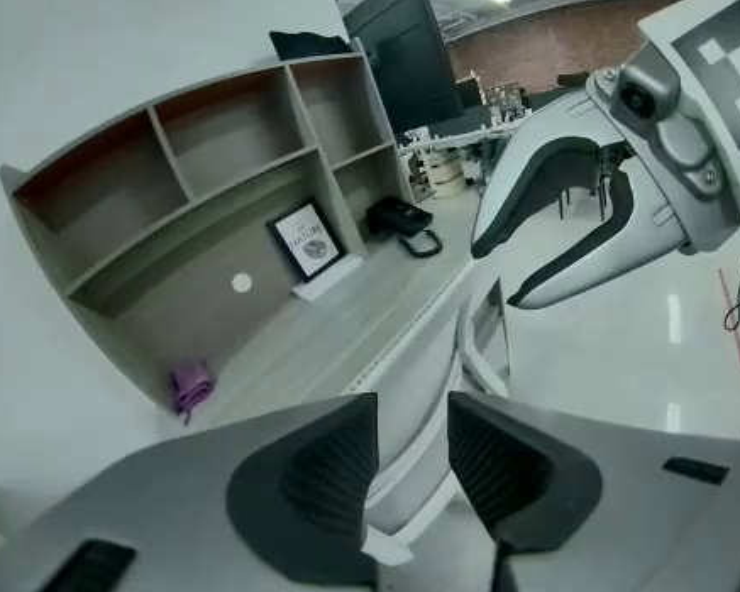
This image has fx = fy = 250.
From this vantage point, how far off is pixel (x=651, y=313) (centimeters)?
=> 77.9 centimeters
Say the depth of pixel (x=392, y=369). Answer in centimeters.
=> 41.6 centimeters
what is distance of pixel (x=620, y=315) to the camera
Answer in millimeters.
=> 869 millimeters
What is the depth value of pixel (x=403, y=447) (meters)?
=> 0.467 meters
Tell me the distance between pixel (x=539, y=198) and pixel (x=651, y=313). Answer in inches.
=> 54.9 inches
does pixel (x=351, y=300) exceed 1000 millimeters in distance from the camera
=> no
